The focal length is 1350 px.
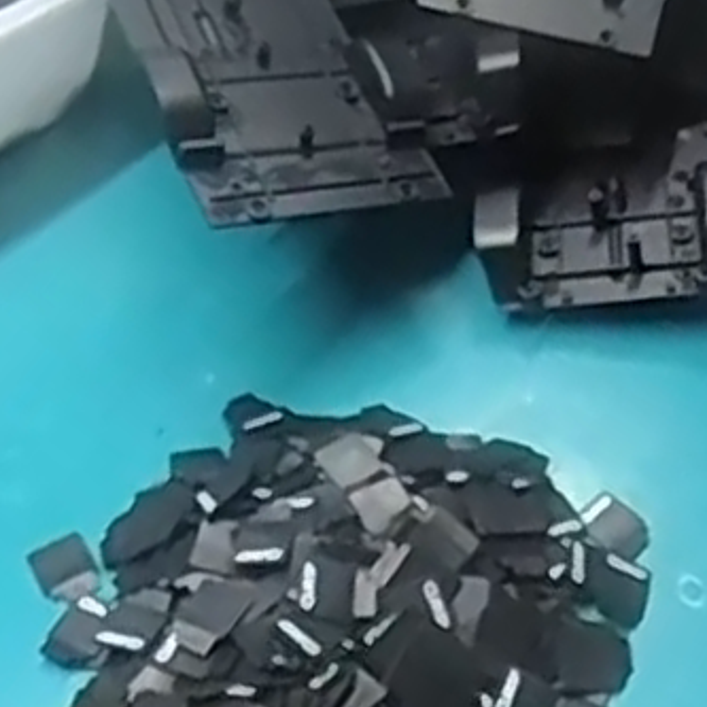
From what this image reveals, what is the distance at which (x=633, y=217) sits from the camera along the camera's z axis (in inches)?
16.03

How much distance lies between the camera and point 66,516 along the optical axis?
361 mm

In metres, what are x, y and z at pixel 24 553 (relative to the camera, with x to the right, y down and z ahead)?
(-0.081, 0.049, 0.356)

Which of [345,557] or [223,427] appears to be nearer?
[345,557]

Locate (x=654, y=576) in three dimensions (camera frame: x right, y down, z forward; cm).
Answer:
(7.6, 5.6, 33.9)

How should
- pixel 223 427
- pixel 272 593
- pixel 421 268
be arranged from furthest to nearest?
pixel 421 268, pixel 223 427, pixel 272 593

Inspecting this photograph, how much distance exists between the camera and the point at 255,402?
385mm

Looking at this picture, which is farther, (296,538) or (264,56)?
(264,56)

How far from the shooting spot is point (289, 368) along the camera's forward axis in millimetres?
394

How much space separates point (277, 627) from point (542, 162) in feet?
0.605

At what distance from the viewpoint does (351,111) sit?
0.389 meters

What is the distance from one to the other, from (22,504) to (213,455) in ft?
0.162

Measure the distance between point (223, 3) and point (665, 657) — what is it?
0.229 m

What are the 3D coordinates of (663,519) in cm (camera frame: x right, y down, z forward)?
(8.1, 4.3, 35.0)

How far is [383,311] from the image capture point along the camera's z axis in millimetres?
409

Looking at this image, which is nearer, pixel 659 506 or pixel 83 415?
pixel 659 506

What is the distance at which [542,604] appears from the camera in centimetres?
32.9

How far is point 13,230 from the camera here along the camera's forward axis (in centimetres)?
45.9

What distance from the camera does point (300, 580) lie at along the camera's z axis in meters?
0.322

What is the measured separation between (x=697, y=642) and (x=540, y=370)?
0.092m

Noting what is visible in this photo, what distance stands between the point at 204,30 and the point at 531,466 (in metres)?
0.161

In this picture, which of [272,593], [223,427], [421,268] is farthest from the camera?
[421,268]
